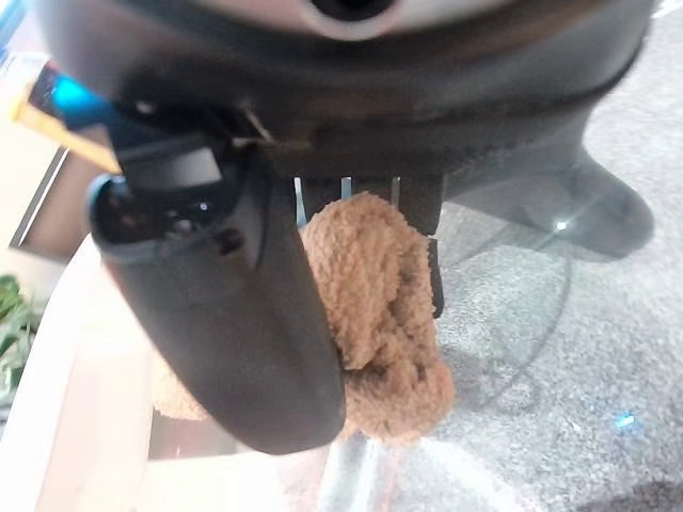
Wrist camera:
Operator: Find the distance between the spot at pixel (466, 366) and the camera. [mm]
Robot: I'd estimate 452 millimetres.
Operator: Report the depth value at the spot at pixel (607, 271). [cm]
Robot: Close to 39.3 centimetres.
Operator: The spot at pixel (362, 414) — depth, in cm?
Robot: 7.5 centimetres.
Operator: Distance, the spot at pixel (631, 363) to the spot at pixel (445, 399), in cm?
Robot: Looks like 41.0 centimetres.
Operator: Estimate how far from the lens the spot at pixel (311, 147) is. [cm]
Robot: I'd estimate 5.5 centimetres.
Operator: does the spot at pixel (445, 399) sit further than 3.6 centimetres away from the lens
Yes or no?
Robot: yes
